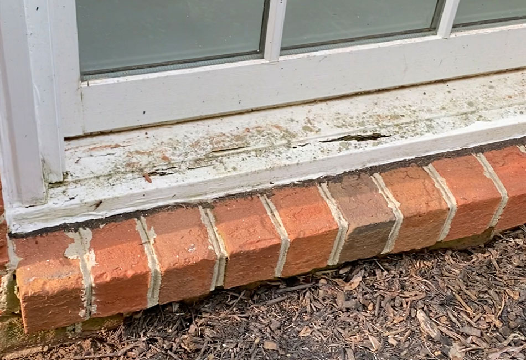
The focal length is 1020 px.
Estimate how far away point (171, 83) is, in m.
1.082
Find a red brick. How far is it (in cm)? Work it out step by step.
Pixel: (49, 282)
Edge pixels: (42, 236), (55, 327)
Size in pixels = sqrt((55 - 42)^2 + (327 - 236)^2) = 92 px
Real size ≈ 9.2 cm
Depth = focal length * real size / size in pixels = 1020 * 9.2 / 92 = 102.0 cm
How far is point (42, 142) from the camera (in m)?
1.020
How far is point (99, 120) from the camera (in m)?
1.075
